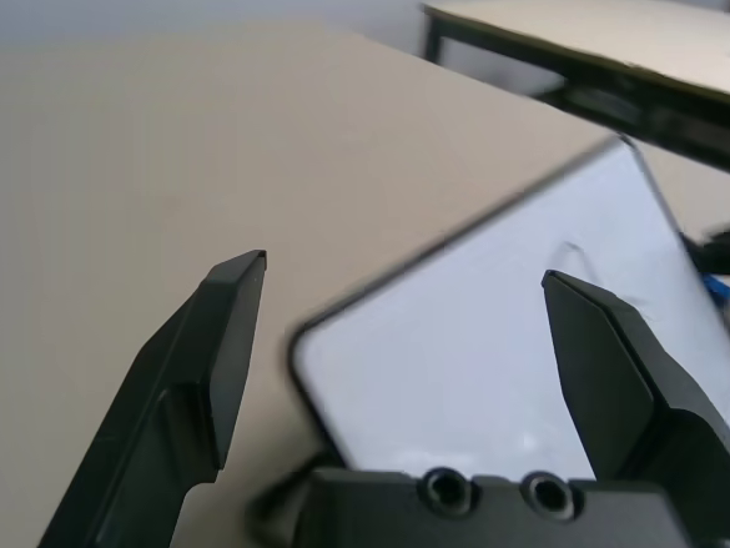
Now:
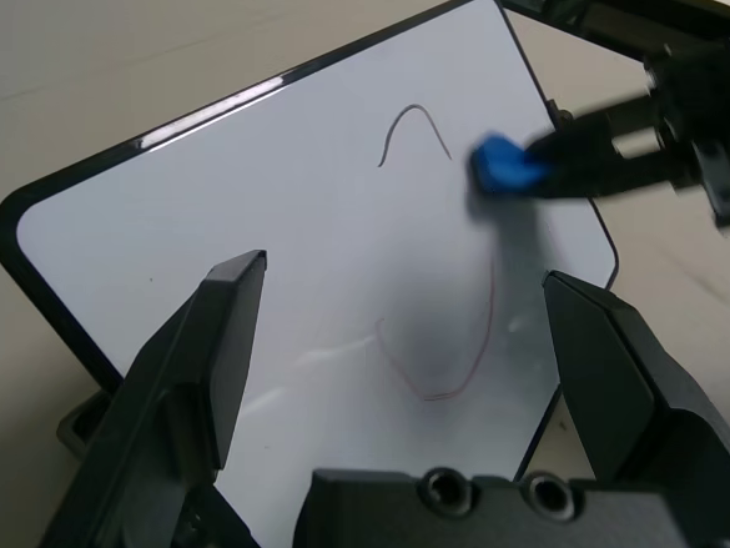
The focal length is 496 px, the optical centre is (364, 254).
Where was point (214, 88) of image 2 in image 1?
[351, 199]
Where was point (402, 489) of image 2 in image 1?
on the gripper
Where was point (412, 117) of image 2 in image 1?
[567, 254]
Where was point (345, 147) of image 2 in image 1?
[515, 283]
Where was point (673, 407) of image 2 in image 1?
on the gripper
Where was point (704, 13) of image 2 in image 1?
out of view
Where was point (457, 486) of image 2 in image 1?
on the gripper
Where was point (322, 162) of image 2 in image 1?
[497, 296]
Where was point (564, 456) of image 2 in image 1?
out of view
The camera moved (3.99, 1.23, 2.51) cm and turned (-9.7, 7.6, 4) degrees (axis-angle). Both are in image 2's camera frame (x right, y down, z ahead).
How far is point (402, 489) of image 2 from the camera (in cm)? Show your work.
In image 1: it moves with the camera, so can't triangulate
Depth by eye ≈ 5.9 cm
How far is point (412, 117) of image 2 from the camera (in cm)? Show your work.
In image 1: (567, 254)
Lens distortion: small
With the camera's turn undone = (567, 254) rotated by (9.7, -7.6, -4) degrees = (493, 159)
Parallax in x = 493 - 412 = 81 px
Pixels from centre = 493 - 364 = 129 px
Depth = (focal length * move right - pixels from centre * move ahead) / parallax = (496 * 3.99 - 129 * 2.51) / 81 = (1979.04 - 323.79) / 81 = 1655.25 / 81 = 20.4 cm
